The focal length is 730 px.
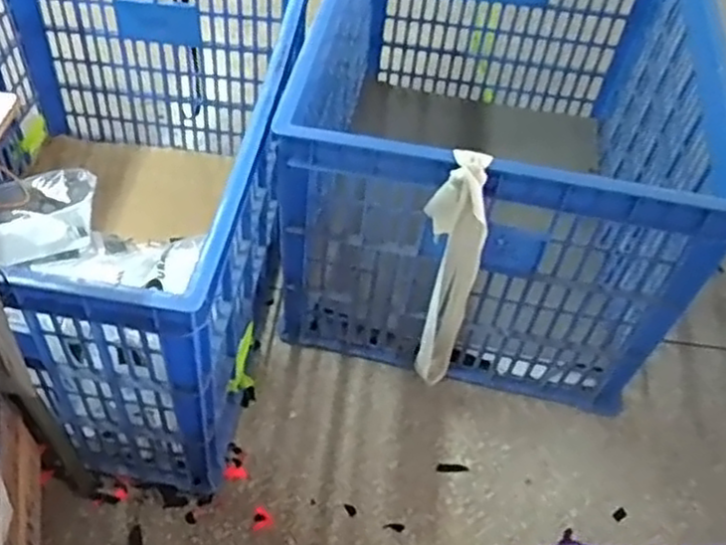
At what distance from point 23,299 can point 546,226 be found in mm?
688

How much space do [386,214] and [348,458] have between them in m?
0.415

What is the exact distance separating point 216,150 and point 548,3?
774mm

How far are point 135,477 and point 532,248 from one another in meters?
0.706

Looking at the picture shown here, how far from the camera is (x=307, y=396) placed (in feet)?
4.244

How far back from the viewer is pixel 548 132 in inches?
70.95

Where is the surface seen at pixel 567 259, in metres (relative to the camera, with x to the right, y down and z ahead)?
(0.285, -0.020, 1.088)

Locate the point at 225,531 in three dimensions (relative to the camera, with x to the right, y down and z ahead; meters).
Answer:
(-0.212, 0.395, 1.114)

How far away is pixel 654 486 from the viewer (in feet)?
4.071

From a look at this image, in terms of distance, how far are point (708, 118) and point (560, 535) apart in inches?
25.92

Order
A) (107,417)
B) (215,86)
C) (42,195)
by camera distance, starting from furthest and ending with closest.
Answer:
(215,86)
(42,195)
(107,417)

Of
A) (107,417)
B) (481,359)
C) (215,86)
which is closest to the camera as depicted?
(107,417)

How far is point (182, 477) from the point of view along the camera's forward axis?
1138 millimetres

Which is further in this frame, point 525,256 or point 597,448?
point 597,448

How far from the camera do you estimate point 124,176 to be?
1.574 meters

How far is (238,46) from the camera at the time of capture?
4.632ft

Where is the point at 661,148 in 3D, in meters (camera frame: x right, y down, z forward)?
(0.516, -0.218, 1.362)

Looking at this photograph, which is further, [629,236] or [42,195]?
[42,195]

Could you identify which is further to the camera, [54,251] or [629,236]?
[54,251]

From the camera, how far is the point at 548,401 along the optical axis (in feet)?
4.370

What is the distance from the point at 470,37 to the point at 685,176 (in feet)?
2.069

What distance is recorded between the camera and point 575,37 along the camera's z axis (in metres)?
1.639

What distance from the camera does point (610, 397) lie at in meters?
1.328
